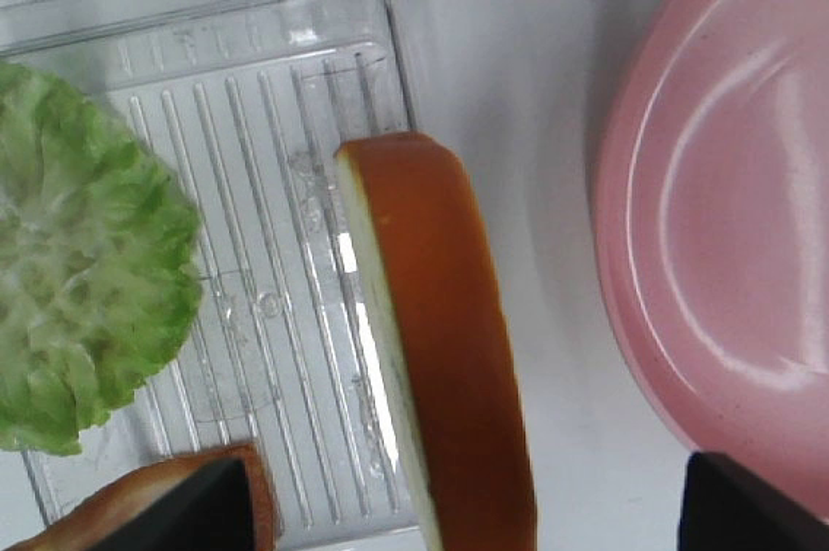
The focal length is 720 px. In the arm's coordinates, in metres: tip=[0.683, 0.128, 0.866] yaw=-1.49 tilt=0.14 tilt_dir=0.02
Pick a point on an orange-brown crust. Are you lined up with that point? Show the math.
Orange-brown crust: at (416, 185)
Spot straight below the gripper: (463, 502)
Offset right in the image: about -0.009 m
Offset up in the image: about 0.053 m
Image right, in the arm's axes = (cos(yaw), sin(yaw)) = (cos(-1.49), sin(-1.49)) = (0.081, -0.997)
Image up, in the arm's axes = (-sin(yaw), cos(yaw)) = (0.997, 0.081)
Move = offset right * image right + offset up * image up = -0.009 * (0.081, -0.997) + 0.053 * (0.997, 0.081) = (0.052, 0.013) m
Target = tip + move = (0.683, 0.128) + (0.052, 0.013) = (0.735, 0.141) m
Length of the move = sqrt(0.052^2 + 0.013^2) = 0.054 m
Lined up (within 0.02 m)? 0.054 >= 0.02, so no
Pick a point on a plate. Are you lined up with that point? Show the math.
Plate: at (764, 197)
Spot straight below the gripper: (463, 502)
Offset right in the image: about 0.103 m
Offset up in the image: about 0.046 m
Image right, in the arm's axes = (cos(yaw), sin(yaw)) = (cos(-1.49), sin(-1.49)) = (0.081, -0.997)
Image up, in the arm's axes = (-sin(yaw), cos(yaw)) = (0.997, 0.081)
Move = offset right * image right + offset up * image up = 0.103 * (0.081, -0.997) + 0.046 * (0.997, 0.081) = (0.054, -0.099) m
Target = tip + move = (0.683, 0.128) + (0.054, -0.099) = (0.737, 0.029) m
Length of the move = sqrt(0.054^2 + (-0.099)^2) = 0.113 m
Lined up (within 0.02 m)? 0.113 >= 0.02, so no
